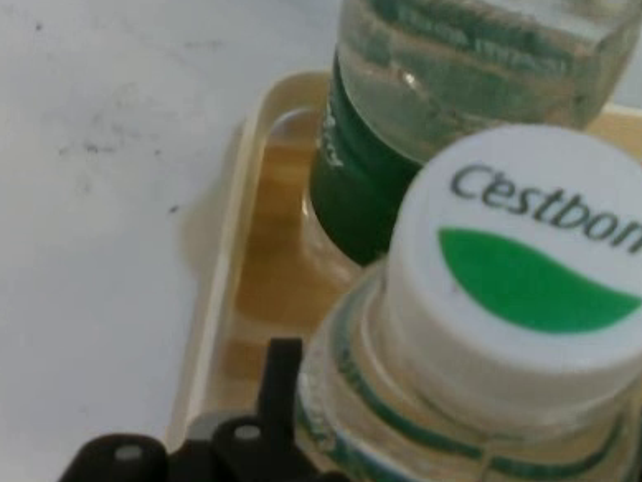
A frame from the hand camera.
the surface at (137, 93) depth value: 13 in
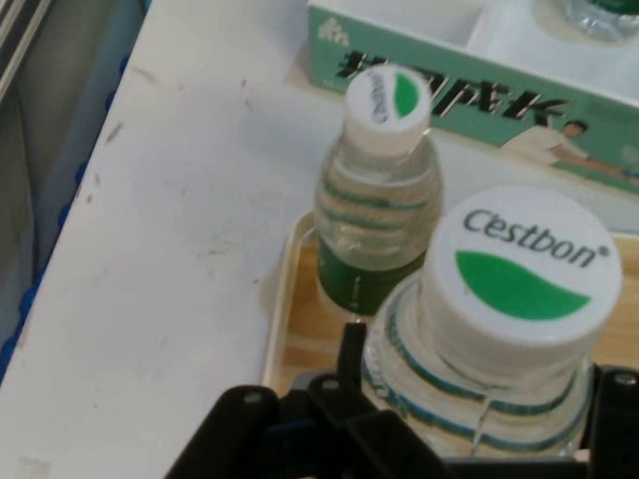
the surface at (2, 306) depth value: 28 in
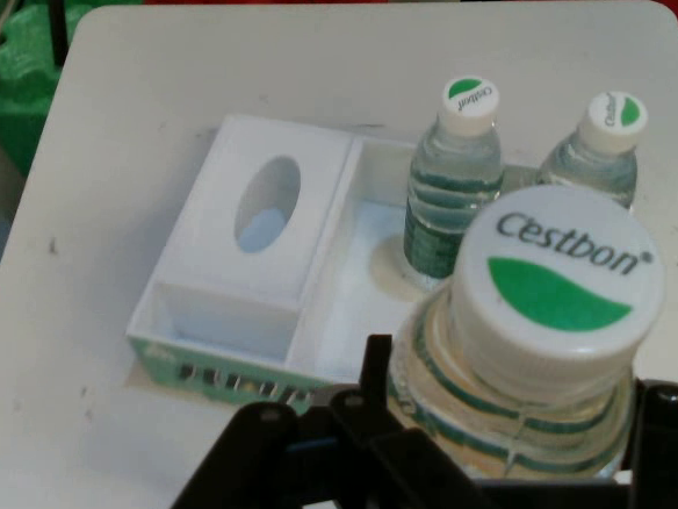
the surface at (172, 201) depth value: 23 in
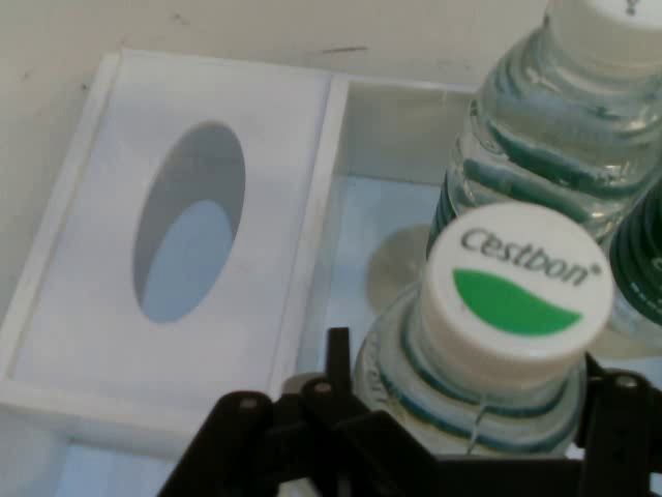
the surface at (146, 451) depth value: 11 in
